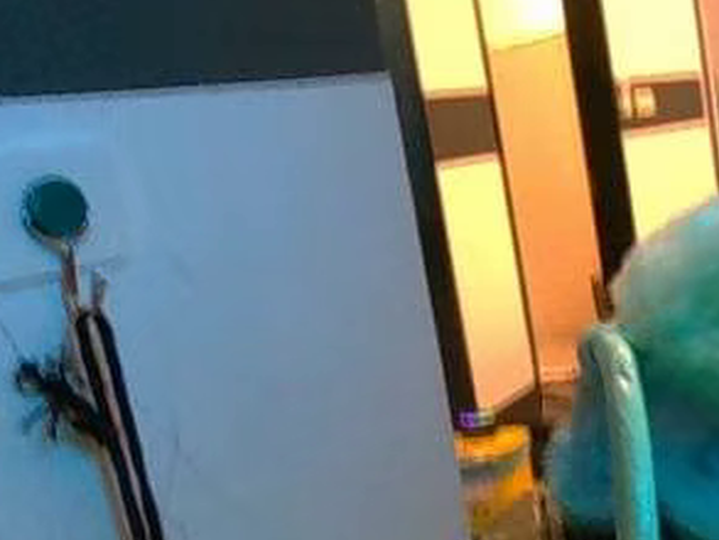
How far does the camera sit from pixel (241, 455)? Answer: 345 millimetres
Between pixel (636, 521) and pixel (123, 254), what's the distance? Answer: 266 millimetres
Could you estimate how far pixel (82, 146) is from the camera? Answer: 318 millimetres
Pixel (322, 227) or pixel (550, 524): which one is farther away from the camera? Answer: pixel (322, 227)
